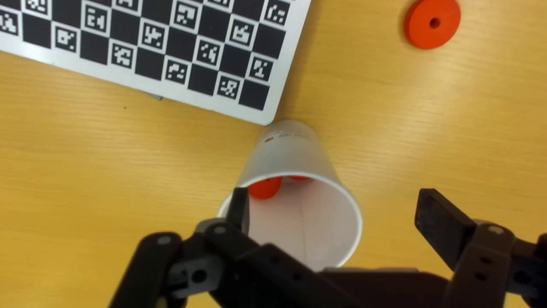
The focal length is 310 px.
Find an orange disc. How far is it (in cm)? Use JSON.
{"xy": [433, 16], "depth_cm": 22.2}
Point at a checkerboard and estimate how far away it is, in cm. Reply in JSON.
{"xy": [200, 51], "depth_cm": 22.8}
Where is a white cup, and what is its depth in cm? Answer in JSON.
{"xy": [306, 220], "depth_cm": 24.7}
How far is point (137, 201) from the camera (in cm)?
31.8
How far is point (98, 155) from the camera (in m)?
0.294
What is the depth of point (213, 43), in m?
0.226
